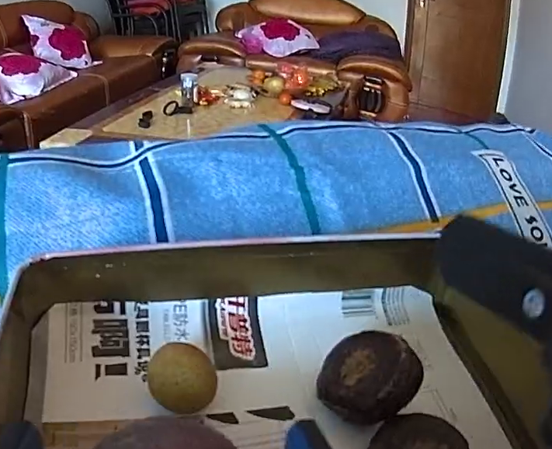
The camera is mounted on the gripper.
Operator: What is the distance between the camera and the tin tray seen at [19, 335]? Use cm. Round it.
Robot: about 16 cm
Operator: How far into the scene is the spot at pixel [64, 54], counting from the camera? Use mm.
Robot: about 2515 mm
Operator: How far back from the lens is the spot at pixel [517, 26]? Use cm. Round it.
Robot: about 353 cm
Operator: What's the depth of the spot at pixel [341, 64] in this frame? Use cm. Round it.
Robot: about 301 cm
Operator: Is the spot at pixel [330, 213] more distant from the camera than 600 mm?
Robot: no
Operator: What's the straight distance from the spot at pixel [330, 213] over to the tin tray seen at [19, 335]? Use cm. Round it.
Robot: about 16 cm
